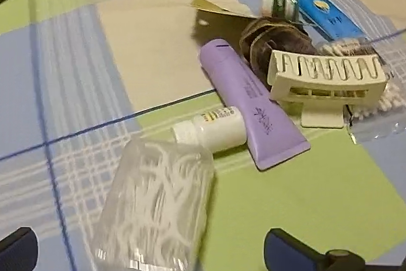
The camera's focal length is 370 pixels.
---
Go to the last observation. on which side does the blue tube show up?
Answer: right
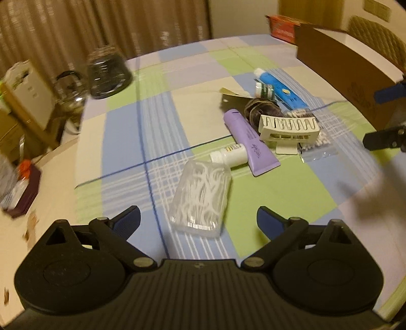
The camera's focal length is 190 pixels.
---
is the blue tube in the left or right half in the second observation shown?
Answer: right
